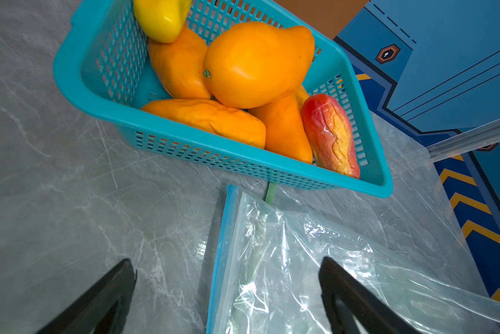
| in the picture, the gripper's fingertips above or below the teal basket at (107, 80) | below |
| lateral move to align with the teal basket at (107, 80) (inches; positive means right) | -4.1 |
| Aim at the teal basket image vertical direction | up |
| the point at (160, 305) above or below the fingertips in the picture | below |
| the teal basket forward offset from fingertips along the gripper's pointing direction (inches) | 4.5 |
